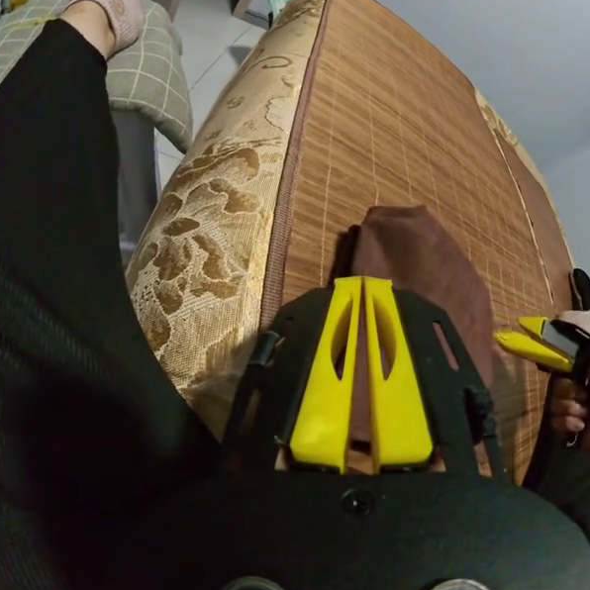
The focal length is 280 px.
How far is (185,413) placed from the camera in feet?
0.599

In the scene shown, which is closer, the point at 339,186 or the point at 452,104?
the point at 339,186

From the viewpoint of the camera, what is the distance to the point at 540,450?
0.371 meters

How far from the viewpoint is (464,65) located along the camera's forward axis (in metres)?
1.177

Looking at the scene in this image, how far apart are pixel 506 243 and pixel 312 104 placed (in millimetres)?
554

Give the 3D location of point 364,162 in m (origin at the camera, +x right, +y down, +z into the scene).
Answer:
(0.090, -0.181, 0.349)

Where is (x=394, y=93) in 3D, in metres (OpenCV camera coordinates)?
(0.194, -0.438, 0.483)

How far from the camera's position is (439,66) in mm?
810

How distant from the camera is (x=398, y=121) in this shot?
0.446 metres

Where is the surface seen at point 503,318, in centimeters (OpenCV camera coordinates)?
(39.1, 4.8, 43.2)

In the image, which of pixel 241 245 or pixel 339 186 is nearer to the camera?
pixel 241 245

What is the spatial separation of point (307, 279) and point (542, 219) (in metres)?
1.267

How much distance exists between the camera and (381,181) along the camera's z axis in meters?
0.356

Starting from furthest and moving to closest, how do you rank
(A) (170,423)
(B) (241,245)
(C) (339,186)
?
(C) (339,186)
(B) (241,245)
(A) (170,423)

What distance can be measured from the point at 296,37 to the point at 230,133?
1.077ft

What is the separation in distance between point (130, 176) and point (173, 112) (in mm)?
161

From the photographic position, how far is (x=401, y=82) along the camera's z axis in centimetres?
53.1

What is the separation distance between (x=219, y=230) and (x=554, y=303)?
972 mm

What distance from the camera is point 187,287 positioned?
0.730 feet

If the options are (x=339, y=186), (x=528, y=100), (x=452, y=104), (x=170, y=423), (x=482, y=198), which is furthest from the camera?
(x=528, y=100)

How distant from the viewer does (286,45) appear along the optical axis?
1.277 ft

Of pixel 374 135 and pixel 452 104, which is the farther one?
pixel 452 104

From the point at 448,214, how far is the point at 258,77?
1.275 ft
